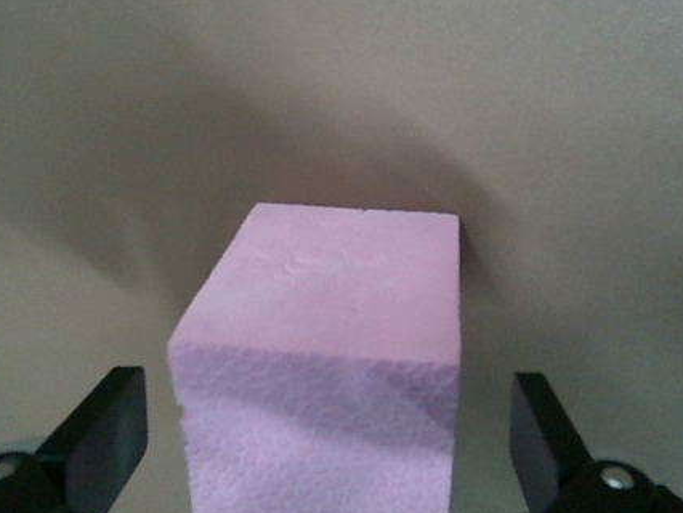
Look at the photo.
Question: Under 3 centimeters from my fingertips to the pink block @ <334, 372>?
1: Yes
2: No
Answer: 2

